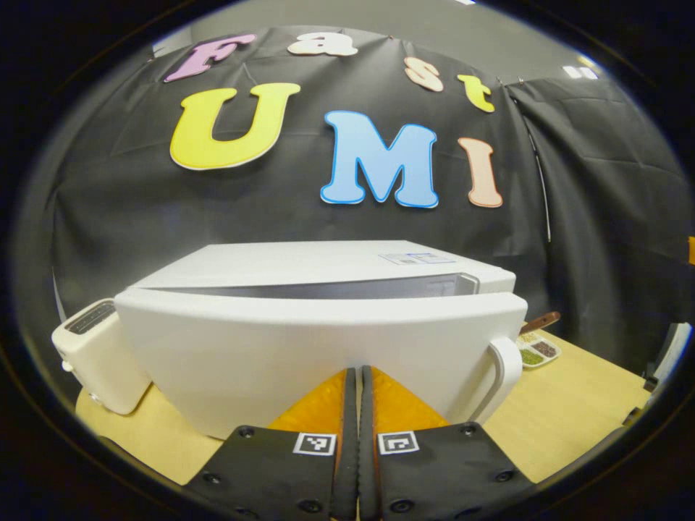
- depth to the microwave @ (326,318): 0.13 metres
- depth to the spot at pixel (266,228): 0.53 metres
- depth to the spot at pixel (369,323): 0.13 metres
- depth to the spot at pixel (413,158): 0.62 metres
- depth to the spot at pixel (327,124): 0.53 metres
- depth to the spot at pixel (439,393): 0.15 metres
